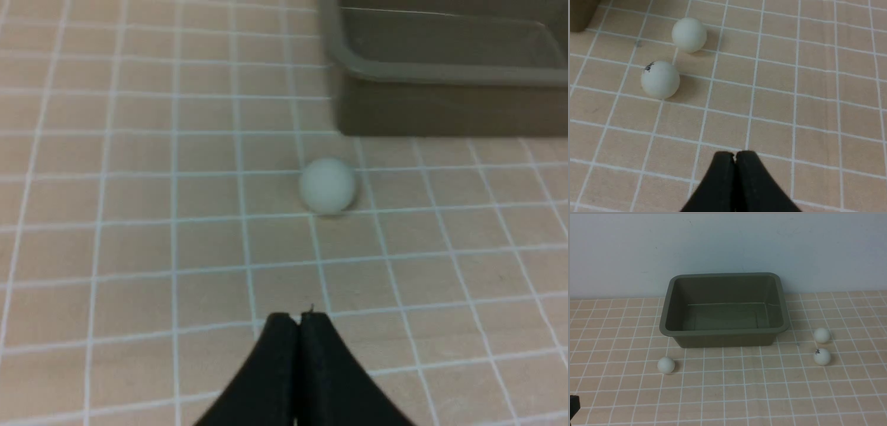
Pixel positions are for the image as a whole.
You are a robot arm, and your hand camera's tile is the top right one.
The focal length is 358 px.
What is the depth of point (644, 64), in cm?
41.3
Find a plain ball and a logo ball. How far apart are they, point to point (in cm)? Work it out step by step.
Plain ball: pixel (688, 34), depth ≈ 39.6 cm
Logo ball: pixel (660, 80), depth ≈ 36.1 cm
Gap across the image ≈ 5.7 cm
Depth gap = 39.6 - 36.1 = 3.5 cm
Total distance = √(gap across the image² + depth gap²) = √(5.7² + 3.5²) = 6.7 cm
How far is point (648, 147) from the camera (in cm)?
36.0
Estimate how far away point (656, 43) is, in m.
0.430
